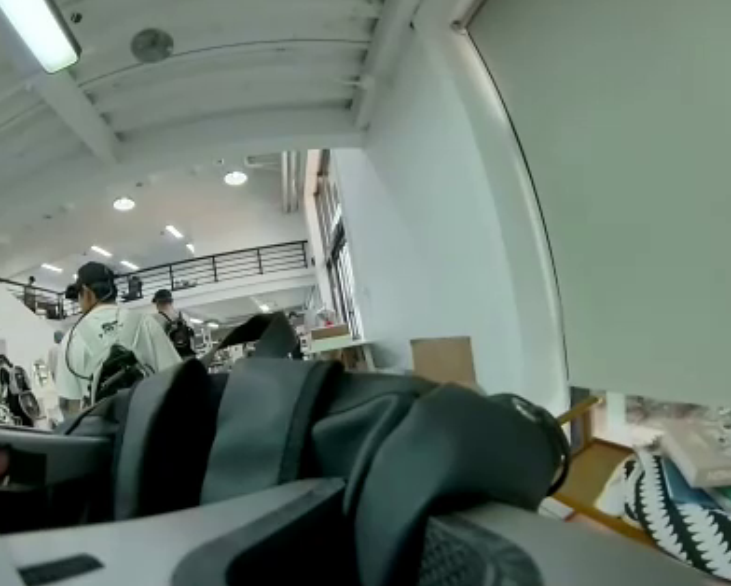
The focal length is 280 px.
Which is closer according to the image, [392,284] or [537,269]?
[537,269]

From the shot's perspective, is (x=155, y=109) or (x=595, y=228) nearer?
(x=595, y=228)

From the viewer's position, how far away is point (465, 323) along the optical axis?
4.328ft

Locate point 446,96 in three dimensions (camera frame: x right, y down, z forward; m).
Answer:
(0.363, -0.901, 1.164)

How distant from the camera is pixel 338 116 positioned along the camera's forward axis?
2.121m

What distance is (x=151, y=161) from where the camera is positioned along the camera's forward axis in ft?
5.666

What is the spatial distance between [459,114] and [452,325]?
992 mm

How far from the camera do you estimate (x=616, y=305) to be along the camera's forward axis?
2.541 ft

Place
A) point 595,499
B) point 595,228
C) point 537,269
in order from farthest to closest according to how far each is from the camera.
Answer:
point 537,269 → point 595,228 → point 595,499

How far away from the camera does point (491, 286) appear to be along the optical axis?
110.2 cm

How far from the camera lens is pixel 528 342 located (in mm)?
955

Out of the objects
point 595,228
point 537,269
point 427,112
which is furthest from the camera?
point 427,112

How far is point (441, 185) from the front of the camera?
1356mm

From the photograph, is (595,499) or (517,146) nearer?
(595,499)

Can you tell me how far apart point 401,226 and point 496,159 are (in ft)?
2.871

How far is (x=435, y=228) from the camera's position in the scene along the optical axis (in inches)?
58.11

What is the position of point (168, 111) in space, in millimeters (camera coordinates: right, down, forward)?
(-1346, -1332, 1615)

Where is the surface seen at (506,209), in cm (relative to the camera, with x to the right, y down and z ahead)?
(53.2, -32.8, 102.0)

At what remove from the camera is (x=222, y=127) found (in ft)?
6.182

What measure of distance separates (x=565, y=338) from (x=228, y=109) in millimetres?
2496

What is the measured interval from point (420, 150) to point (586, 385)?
1372mm

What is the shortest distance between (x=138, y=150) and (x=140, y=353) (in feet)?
5.748

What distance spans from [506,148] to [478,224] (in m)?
0.351
